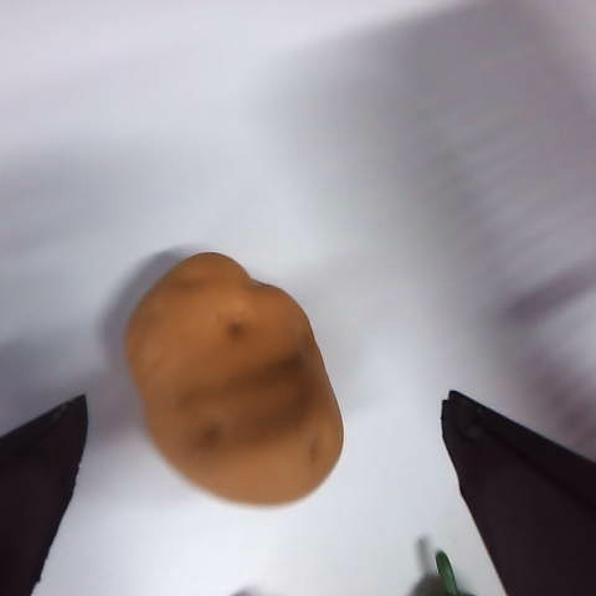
The potato located at (235, 379) within 9 centimetres of the fingers' ends?
(A) No (B) Yes
B
